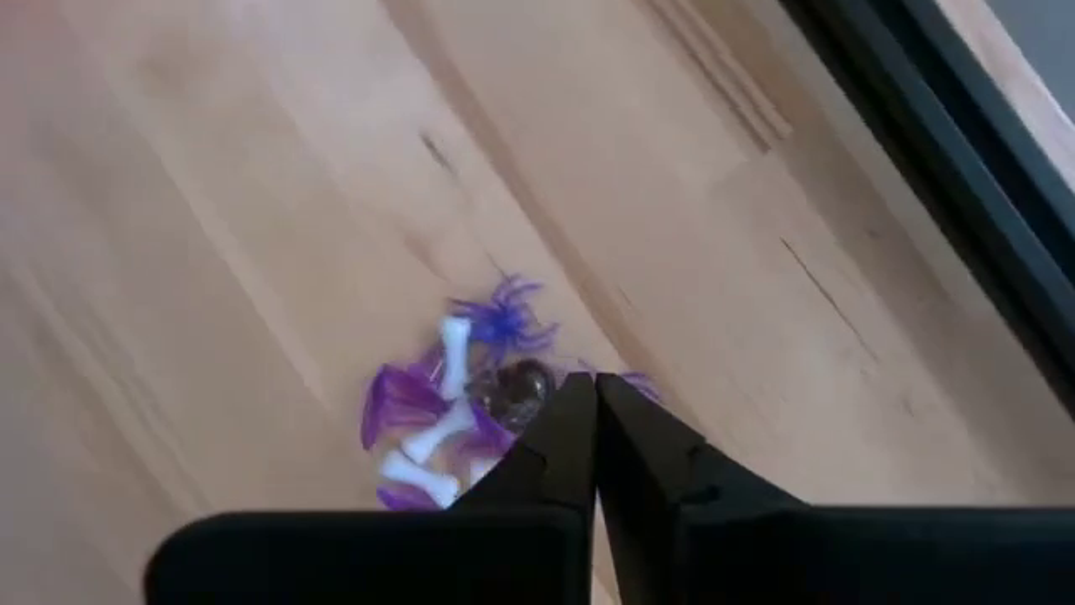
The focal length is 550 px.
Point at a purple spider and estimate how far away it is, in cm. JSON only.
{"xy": [506, 328], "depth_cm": 16.4}
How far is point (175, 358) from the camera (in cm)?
17.6
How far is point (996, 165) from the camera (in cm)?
13.3
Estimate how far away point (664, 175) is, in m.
0.159
